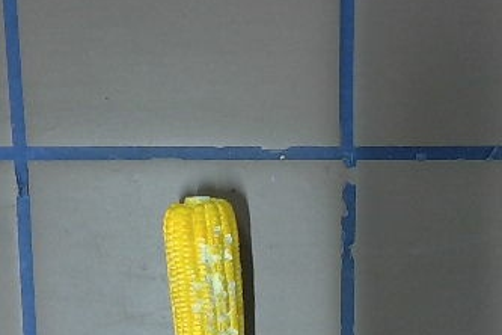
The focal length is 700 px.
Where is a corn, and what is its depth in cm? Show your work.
Location: (202, 252)
Endpoints: (174, 325), (243, 318)
Span in pixels = sqrt((243 - 174)^2 + (325 - 318)^2) = 69 px
True span: about 4.8 cm
Depth = focal length * true span / span in pixels = 700 * 4.8 / 69 = 48.7 cm
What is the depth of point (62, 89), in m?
0.50
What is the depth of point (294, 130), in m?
0.50
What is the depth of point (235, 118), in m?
0.50
